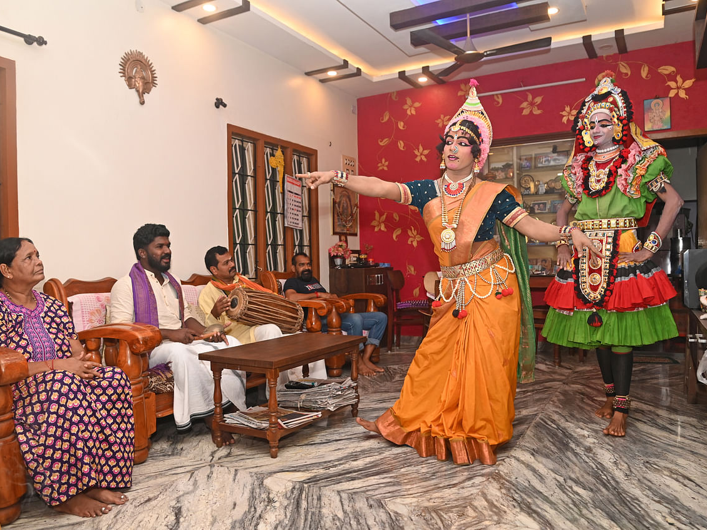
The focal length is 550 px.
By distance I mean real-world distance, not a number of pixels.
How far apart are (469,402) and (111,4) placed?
11.3 ft

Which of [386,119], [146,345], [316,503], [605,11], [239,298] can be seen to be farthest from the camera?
[386,119]

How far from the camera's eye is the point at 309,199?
19.9 ft

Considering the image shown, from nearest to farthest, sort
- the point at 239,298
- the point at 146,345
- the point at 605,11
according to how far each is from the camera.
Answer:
the point at 146,345
the point at 239,298
the point at 605,11

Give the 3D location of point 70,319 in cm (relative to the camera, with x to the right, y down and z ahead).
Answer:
(-139, 27, 271)

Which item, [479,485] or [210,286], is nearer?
[479,485]

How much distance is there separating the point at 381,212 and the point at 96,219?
391cm

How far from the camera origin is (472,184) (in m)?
2.87

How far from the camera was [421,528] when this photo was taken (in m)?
2.05

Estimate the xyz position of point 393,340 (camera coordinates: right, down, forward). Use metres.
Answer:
(0.47, 0.89, 6.49)

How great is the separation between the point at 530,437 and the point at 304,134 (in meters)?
3.96

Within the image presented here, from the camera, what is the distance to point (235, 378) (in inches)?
131

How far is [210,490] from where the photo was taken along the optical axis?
2.43 m

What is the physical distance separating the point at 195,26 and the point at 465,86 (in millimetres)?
3187

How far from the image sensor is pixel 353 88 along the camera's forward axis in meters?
6.59

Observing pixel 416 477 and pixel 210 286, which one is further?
pixel 210 286

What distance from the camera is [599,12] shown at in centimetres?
488

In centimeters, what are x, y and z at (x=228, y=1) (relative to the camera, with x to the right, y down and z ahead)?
(-95, -201, 420)

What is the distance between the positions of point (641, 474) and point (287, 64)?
4724 millimetres

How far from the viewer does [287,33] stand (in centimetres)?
486

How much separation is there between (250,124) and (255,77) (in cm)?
47

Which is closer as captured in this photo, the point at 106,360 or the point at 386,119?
the point at 106,360

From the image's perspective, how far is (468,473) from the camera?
8.38ft
